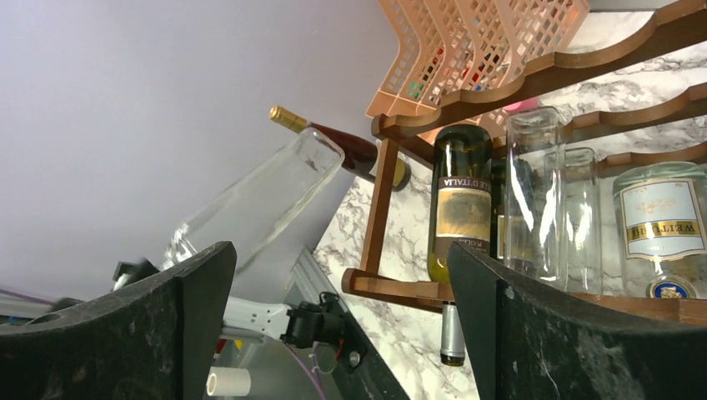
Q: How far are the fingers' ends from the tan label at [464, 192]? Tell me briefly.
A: Measured from the fingertips, the tan label at [464, 192] is 31.4cm away.
